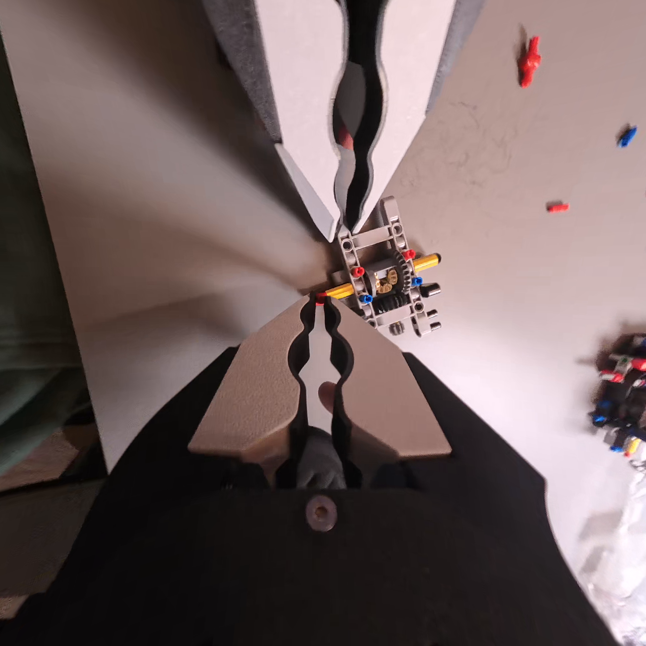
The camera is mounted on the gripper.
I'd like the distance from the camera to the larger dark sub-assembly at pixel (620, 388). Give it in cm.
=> 25.6
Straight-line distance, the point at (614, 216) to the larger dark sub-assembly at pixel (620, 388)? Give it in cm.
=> 15.8
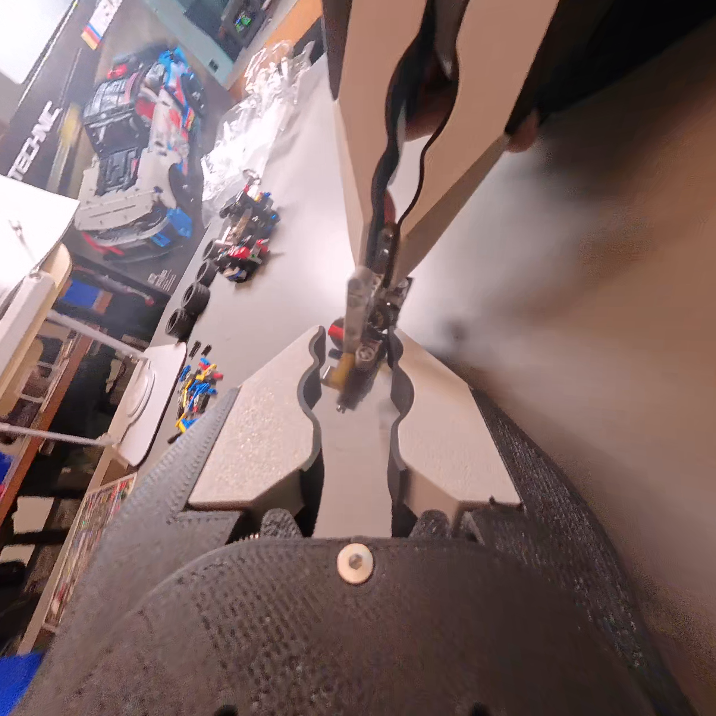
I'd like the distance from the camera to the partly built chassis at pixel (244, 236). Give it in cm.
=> 36.9
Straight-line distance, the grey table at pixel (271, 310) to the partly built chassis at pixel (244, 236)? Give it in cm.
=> 13.0
